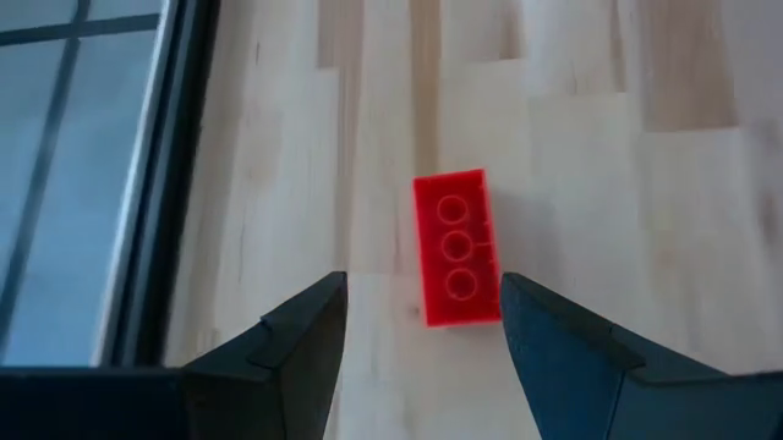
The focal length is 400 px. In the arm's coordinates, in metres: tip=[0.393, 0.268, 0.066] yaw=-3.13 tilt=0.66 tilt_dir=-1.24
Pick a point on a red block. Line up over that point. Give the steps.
Red block: at (456, 249)
Where the gripper would land: (451, 305)
Offset right in the image ~ 0.003 m
Offset up in the image ~ 0.023 m
Image right, in the arm's axes = (cos(yaw), sin(yaw)) = (cos(-3.13), sin(-3.13)) = (-1.000, -0.012)
Image up, in the arm's axes = (-sin(yaw), cos(yaw)) = (0.012, -1.000)
Move = offset right * image right + offset up * image up = 0.003 * (-1.000, -0.012) + 0.023 * (0.012, -1.000) = (-0.003, -0.023) m
Goal = tip + move = (0.393, 0.268) + (-0.003, -0.023) = (0.390, 0.245) m
Length of the move = sqrt((-0.003)**2 + (-0.023)**2) = 0.023 m
Lined up already (within 0.02 m)? 0.023 >= 0.02, so no
